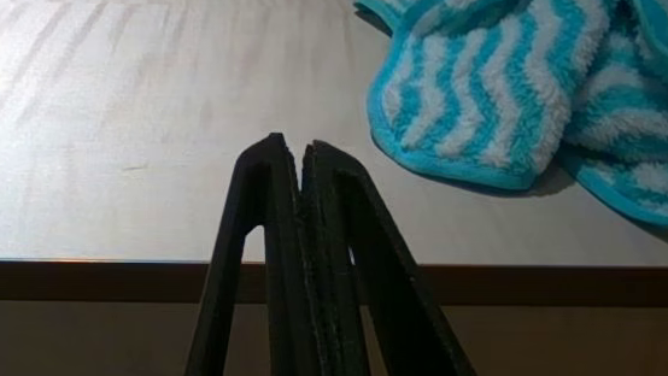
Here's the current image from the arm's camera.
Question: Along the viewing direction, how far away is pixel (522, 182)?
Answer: It's 32.5 centimeters away.

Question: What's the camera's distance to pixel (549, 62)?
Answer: It's about 32.4 centimeters away.

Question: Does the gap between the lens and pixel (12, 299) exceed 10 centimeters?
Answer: yes

